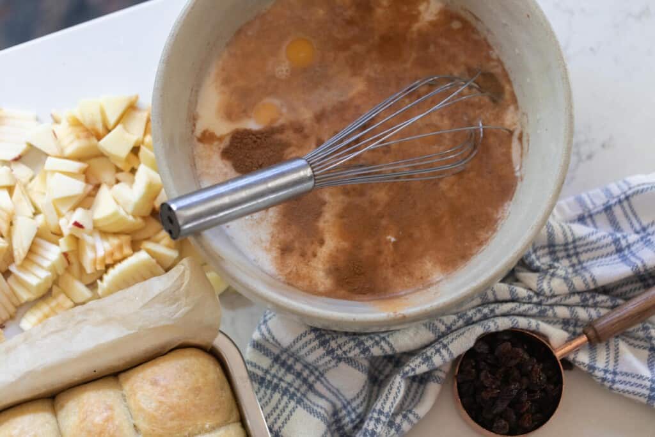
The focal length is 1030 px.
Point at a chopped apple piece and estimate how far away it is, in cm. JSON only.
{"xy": [129, 273], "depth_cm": 81.9}
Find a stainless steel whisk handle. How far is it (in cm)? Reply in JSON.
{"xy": [236, 198], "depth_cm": 67.2}
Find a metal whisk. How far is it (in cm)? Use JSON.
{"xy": [340, 158], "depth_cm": 77.3}
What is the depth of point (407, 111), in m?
0.798
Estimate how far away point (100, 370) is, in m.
0.763
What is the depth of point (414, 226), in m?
0.777
